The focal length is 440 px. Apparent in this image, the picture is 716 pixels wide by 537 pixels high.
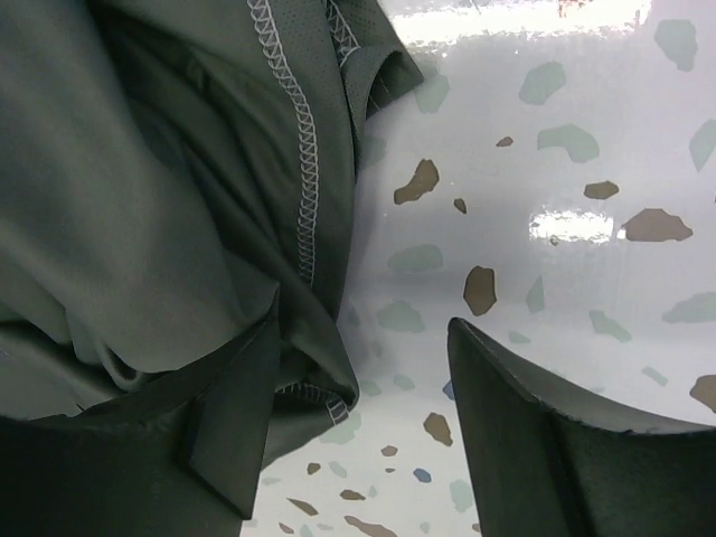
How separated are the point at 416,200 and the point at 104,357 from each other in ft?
0.392

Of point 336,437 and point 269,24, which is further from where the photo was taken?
point 336,437

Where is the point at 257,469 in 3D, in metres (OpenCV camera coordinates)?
(-0.030, 0.053, 0.120)

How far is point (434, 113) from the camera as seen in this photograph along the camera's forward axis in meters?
0.145

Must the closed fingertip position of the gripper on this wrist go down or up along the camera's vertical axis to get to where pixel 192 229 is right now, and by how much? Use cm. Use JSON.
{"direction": "up", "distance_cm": 3.1}

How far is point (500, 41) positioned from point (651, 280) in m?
0.096

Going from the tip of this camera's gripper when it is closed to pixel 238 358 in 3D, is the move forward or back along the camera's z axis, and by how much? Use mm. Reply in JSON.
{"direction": "back", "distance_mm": 44}

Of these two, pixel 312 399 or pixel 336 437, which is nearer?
pixel 312 399

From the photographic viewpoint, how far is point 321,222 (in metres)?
0.159

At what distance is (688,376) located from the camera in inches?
6.44

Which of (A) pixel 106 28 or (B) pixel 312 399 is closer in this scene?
(A) pixel 106 28

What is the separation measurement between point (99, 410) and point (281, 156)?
0.101m

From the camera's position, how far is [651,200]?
0.142 meters

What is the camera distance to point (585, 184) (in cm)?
14.4

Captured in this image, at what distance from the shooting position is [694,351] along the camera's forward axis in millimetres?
159

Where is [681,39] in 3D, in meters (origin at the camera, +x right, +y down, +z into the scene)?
(0.090, -0.067, 0.124)

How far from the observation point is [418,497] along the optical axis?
0.714ft

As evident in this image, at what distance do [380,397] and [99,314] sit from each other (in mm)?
119

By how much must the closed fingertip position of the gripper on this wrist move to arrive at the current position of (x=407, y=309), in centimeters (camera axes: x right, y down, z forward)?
(1.8, -0.4, 2.7)

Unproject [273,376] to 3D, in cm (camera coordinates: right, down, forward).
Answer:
(-2.9, 3.2, 13.8)

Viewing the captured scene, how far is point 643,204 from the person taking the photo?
0.469 ft

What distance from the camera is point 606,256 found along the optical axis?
0.152 metres

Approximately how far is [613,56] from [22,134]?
163mm

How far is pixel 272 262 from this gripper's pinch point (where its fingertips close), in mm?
41

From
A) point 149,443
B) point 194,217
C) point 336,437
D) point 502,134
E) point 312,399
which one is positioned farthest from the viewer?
point 336,437

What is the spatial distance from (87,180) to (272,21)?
2.64 inches

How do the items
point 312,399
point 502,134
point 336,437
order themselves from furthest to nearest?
point 336,437, point 312,399, point 502,134
